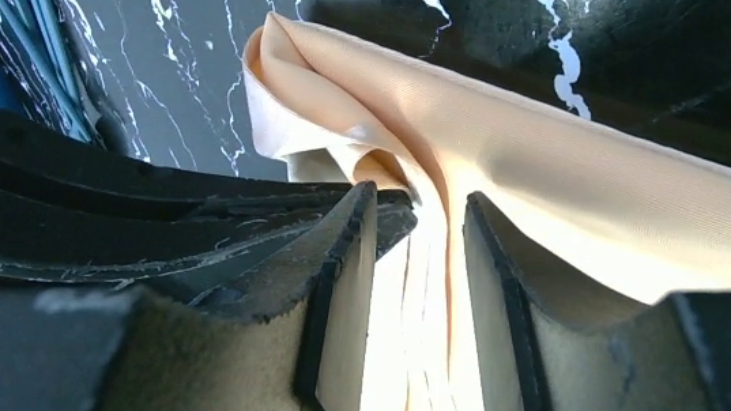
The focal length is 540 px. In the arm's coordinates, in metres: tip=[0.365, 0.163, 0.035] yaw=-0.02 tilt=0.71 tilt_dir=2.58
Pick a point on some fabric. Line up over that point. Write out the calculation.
Fabric: at (651, 218)
Going straight down, the gripper lands at: (445, 174)
Gap right in the picture: about 0.058 m
Gap up in the picture: about 0.011 m (measured in the arm's xy plane; from this camera angle, the point appears below the landing spot)
Picture right, in the arm's axes = (cos(yaw), sin(yaw)) = (cos(-0.02), sin(-0.02)) = (1.000, -0.020)
Picture up, in the arm's axes = (-sin(yaw), cos(yaw)) = (0.020, 1.000)
Move = gap right * picture right + gap up * picture up = 0.058 * (1.000, -0.020) + 0.011 * (0.020, 1.000) = (0.058, 0.010) m
New position = tip + move = (0.365, 0.163) + (0.058, 0.010) = (0.423, 0.173) m
Distance to move = sqrt(0.058^2 + 0.010^2) = 0.059 m
Lined up already (within 0.02 m)? 0.059 >= 0.02, so no
